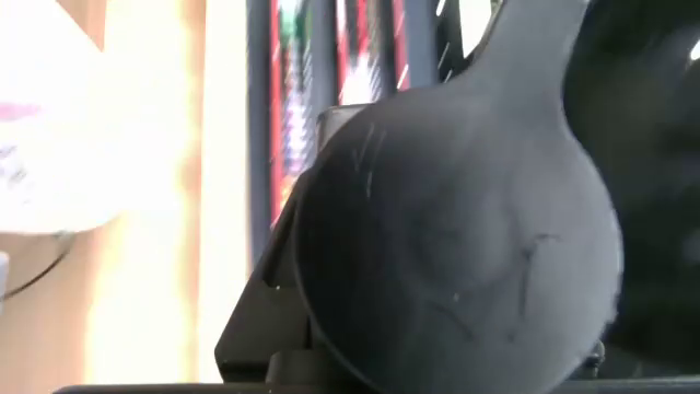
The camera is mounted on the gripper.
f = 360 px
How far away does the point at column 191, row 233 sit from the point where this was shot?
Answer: approx. 48.3 centimeters
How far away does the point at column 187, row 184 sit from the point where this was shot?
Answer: approx. 49.2 centimeters
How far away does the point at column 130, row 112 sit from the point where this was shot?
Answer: approx. 46.9 centimeters
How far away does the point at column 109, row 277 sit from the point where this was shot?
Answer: approx. 47.2 centimeters
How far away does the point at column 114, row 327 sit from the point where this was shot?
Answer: approx. 46.3 centimeters
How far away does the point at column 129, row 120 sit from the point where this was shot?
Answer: approx. 47.2 centimeters
